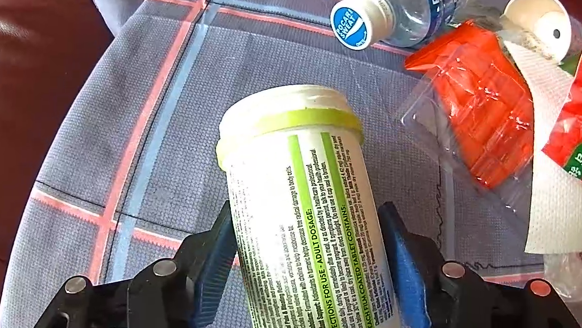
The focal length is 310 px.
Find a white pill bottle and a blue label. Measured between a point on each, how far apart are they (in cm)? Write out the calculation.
White pill bottle: pixel (323, 307), depth ~ 7.8 cm
Blue label: pixel (348, 27), depth ~ 16.7 cm
Gap in the image plane ~ 10.9 cm
Depth gap = 16.7 - 7.8 = 8.9 cm
Distance = sqrt(gap in the image plane**2 + depth gap**2) = sqrt(10.9**2 + 8.9**2) = 14.1 cm
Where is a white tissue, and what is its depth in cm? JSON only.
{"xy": [565, 222], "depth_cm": 11.7}
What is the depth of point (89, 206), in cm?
12.4
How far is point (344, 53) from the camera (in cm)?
19.8
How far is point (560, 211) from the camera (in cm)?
11.8
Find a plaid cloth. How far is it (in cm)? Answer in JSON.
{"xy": [235, 22], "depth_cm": 19.4}
